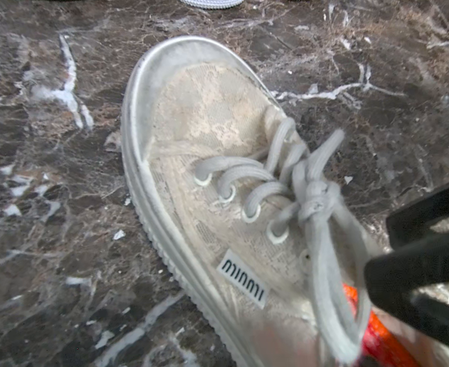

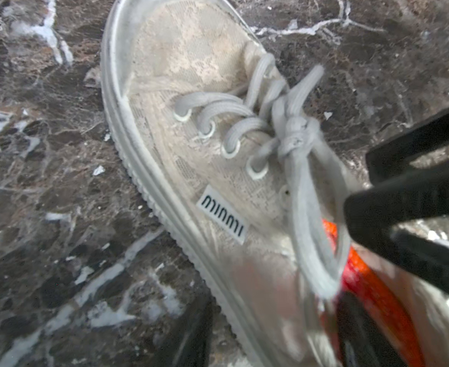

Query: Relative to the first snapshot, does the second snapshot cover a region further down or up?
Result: down
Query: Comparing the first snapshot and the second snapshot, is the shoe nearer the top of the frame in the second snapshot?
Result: yes
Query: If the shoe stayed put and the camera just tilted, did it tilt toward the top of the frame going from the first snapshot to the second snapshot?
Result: no
